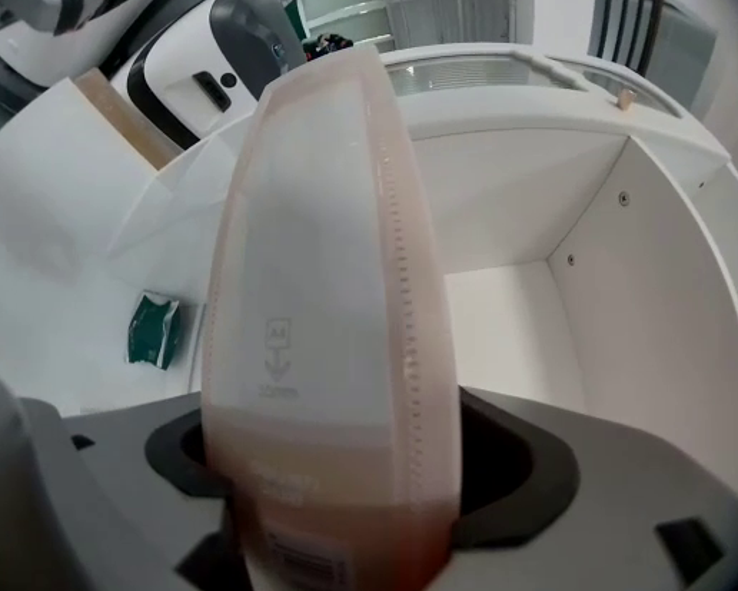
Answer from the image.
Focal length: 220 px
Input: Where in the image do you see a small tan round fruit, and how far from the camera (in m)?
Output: I can't see the small tan round fruit here.
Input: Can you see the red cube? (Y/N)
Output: N
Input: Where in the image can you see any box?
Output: (321, 282)
